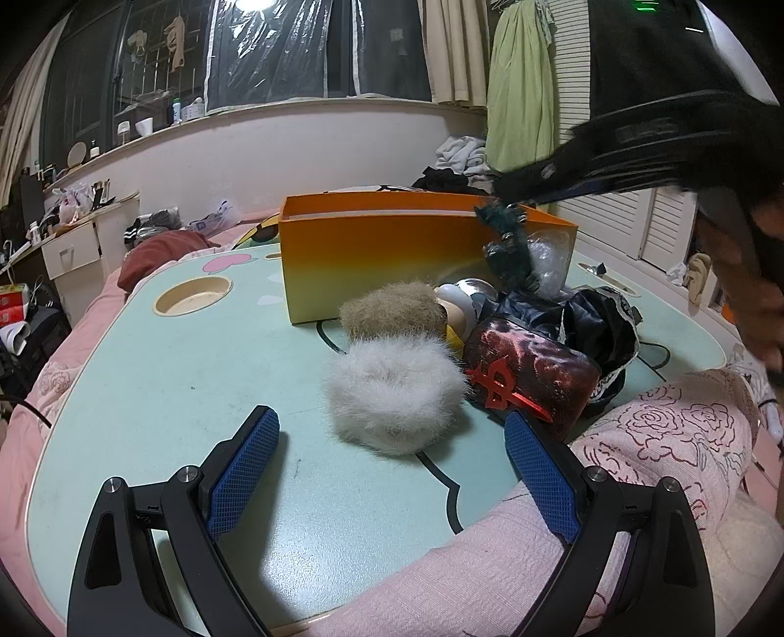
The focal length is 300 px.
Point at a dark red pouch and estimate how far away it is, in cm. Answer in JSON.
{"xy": [529, 372], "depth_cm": 10.3}
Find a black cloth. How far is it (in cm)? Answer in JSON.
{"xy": [597, 323], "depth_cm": 10.0}
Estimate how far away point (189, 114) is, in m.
0.885
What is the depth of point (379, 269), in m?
0.180
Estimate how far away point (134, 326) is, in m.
0.179
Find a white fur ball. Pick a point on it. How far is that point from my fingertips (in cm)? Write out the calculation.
Where the fingertips would meet: pixel (389, 406), depth ≈ 13.1 cm
White fur ball: pixel (397, 397), depth ≈ 10.2 cm
Forward = object depth − fingertip depth = 10.2 − 13.1 = -2.9 cm
Right of the fingertips ≈ 0.3 cm
Down from the fingertips ≈ -1.1 cm
Distance = √(forward² + right² + down²) = √((-2.9)² + 0.3² + (-1.1)²) = 3.1 cm
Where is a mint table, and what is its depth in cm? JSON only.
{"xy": [195, 368], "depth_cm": 14.7}
